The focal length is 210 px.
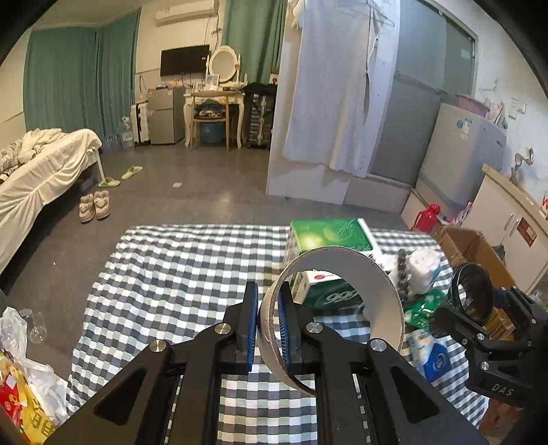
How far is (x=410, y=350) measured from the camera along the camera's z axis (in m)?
0.18

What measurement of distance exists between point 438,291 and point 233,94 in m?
2.53

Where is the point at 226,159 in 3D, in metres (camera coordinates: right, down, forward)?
(-0.420, -0.793, 2.106)

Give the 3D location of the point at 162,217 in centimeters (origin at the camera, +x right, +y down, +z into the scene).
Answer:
(-67.9, -11.4, 126.8)

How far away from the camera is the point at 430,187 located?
1.19 meters

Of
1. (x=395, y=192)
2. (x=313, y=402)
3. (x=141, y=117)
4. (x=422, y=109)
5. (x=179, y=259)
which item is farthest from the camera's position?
(x=141, y=117)

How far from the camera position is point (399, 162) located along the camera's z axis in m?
1.34

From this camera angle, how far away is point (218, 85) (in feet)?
7.14

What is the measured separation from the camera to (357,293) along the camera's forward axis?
8.16 inches

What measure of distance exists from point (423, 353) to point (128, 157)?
2994 mm

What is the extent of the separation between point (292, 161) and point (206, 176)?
2.627ft

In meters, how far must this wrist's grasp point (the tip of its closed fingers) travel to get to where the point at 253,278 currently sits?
0.13

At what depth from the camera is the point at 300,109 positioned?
110.9cm

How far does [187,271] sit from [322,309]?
17.1cm

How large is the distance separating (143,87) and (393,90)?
3264mm

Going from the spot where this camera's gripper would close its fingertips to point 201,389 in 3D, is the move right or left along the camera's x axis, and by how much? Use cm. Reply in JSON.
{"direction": "left", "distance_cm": 1.8}

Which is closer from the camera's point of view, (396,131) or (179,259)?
(179,259)

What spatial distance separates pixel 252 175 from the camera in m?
1.82

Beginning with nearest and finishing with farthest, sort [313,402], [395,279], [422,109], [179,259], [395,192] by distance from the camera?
[313,402], [395,279], [179,259], [422,109], [395,192]

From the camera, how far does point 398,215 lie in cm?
159.5

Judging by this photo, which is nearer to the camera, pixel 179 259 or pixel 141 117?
pixel 179 259

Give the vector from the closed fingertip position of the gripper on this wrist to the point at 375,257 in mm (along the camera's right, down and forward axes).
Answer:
(112, -12, 63)

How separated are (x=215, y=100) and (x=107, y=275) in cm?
240.3

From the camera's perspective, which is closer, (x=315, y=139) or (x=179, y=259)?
(x=179, y=259)

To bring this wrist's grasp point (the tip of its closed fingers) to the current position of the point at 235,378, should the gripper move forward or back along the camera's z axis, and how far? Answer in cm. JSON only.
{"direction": "forward", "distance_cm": 3.8}

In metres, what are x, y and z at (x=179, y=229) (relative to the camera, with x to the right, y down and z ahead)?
(-0.134, -0.008, 0.309)

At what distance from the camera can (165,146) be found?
2472 millimetres
